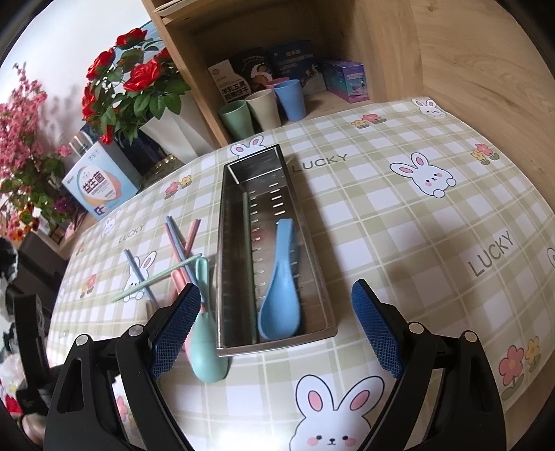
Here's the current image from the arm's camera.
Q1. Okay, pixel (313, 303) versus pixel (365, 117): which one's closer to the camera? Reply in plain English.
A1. Pixel (313, 303) is closer.

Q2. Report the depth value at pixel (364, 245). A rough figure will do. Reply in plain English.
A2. It's about 0.21 meters away.

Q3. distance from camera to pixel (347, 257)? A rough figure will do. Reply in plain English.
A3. Somewhere near 0.21 meters.

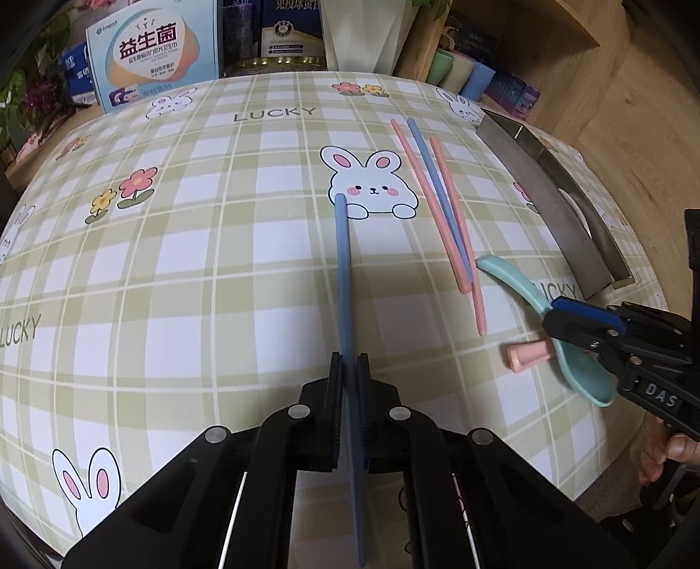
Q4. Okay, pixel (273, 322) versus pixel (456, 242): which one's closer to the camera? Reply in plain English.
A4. Pixel (273, 322) is closer.

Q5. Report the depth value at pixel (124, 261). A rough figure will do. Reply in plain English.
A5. It's about 0.14 meters away.

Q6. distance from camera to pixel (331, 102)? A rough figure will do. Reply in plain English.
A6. Somewhere near 0.27 meters.

